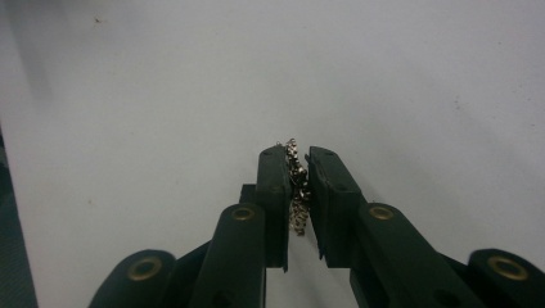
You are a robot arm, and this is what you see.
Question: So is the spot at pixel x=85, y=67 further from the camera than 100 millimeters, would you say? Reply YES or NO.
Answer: YES

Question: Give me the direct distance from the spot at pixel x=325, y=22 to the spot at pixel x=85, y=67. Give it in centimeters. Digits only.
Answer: 15.5

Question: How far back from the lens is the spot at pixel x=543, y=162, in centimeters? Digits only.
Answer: 11.9

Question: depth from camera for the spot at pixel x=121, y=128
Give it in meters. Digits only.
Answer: 0.158

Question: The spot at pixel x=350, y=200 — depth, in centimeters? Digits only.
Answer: 7.3

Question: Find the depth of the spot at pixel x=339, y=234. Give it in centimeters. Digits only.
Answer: 7.4

